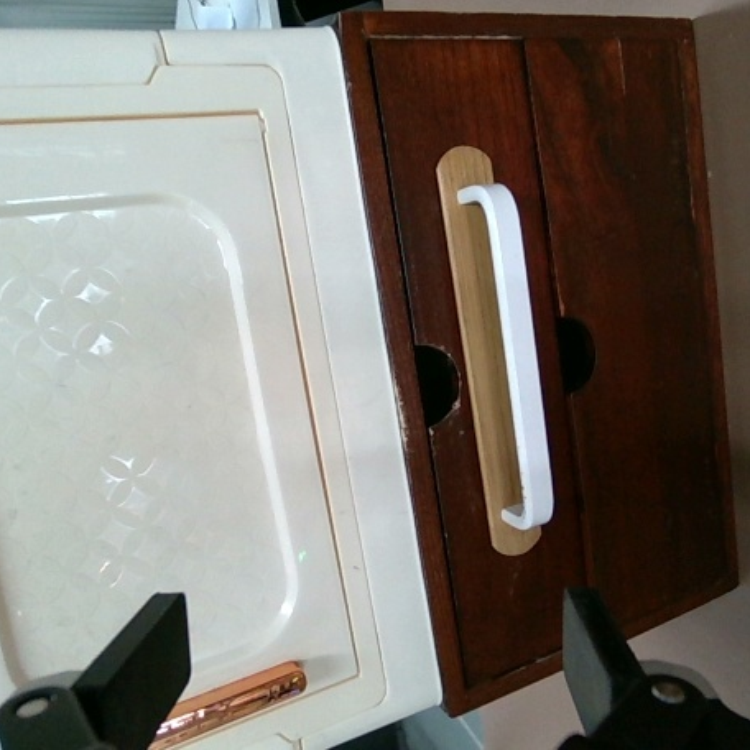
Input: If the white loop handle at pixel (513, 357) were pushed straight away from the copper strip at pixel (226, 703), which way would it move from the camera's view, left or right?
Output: Right.
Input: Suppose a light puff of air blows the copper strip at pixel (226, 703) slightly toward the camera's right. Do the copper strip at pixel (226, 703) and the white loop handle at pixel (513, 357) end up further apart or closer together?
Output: Closer together.
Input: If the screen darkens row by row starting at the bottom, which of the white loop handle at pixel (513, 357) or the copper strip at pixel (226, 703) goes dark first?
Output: The copper strip.
